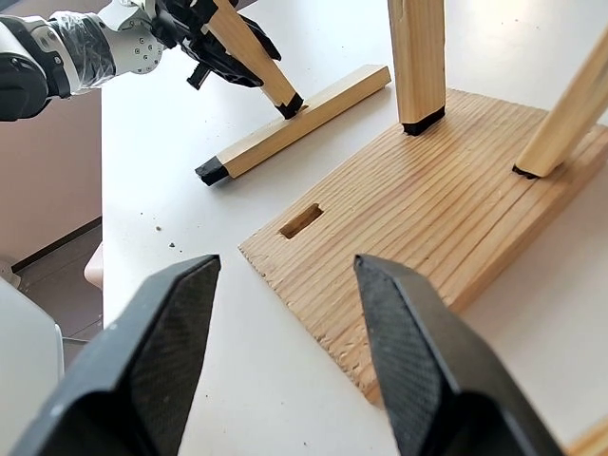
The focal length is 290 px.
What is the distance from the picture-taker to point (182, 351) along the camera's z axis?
73mm

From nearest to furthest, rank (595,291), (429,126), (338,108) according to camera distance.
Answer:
(595,291) < (429,126) < (338,108)

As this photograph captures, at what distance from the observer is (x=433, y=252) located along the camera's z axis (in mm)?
167

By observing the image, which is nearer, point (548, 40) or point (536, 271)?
point (536, 271)

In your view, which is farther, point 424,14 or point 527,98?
point 527,98

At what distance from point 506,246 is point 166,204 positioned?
1.009 ft

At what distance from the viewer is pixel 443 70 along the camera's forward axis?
0.210m

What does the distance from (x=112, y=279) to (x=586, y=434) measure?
0.340 metres

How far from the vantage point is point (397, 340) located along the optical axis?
70mm

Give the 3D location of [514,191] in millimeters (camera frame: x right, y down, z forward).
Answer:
(129, -32, 173)

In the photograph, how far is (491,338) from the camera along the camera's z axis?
14.9 centimetres

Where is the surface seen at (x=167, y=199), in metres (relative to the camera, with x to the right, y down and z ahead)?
(-0.147, -0.052, 0.324)

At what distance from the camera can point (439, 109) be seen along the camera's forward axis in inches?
8.89

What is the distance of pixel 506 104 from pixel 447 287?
162 mm

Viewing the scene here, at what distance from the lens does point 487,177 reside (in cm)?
18.4

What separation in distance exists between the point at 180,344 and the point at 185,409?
18mm

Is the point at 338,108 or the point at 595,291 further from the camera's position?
the point at 338,108

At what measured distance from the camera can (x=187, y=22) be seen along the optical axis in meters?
0.264

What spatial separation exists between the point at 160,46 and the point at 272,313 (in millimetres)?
334

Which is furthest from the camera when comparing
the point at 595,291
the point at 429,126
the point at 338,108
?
the point at 338,108

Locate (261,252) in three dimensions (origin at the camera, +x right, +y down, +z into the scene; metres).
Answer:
(-0.027, 0.005, 0.213)

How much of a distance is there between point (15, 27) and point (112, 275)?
23.9cm

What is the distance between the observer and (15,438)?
0.131 meters
